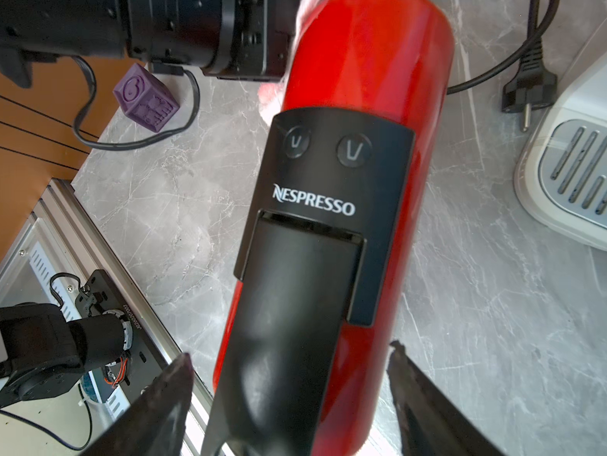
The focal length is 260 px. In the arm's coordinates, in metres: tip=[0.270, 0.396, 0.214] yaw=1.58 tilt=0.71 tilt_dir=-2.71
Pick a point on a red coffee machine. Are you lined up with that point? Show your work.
Red coffee machine: at (366, 64)
Spot straight below the gripper: (292, 367)
Gap right in the image ≈ 0.031 m
Gap up in the image ≈ 0.108 m
Image right, in the arm's axes = (cos(yaw), sin(yaw)) = (cos(1.58), sin(1.58)) = (-0.009, 1.000)
Image up, in the arm's axes = (-sin(yaw), cos(yaw)) = (-1.000, -0.009)
Move = gap right · image right + gap up · image up = 0.031 · (-0.009, 1.000) + 0.108 · (-1.000, -0.009) = (-0.108, 0.030) m
New position = tip + move = (0.270, 0.396) + (-0.108, 0.030) = (0.162, 0.426) m
Distance to move = √((-0.108)² + 0.030²) = 0.112 m
Lined up (within 0.02 m)? 0.112 ≥ 0.02, so no
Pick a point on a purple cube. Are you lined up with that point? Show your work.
Purple cube: at (145, 99)
Spot straight below the gripper: (292, 367)
Gap right in the image ≈ -0.272 m
Gap up in the image ≈ 0.250 m
Image right, in the arm's axes = (cos(yaw), sin(yaw)) = (cos(1.58), sin(1.58)) = (-0.009, 1.000)
Image up, in the arm's axes = (-sin(yaw), cos(yaw)) = (-1.000, -0.009)
Move = gap right · image right + gap up · image up = -0.272 · (-0.009, 1.000) + 0.250 · (-1.000, -0.009) = (-0.248, -0.274) m
New position = tip + move = (0.270, 0.396) + (-0.248, -0.274) = (0.022, 0.122) m
Distance to move = √((-0.248)² + (-0.274)²) = 0.370 m
Lined up (within 0.02 m)? 0.370 ≥ 0.02, so no
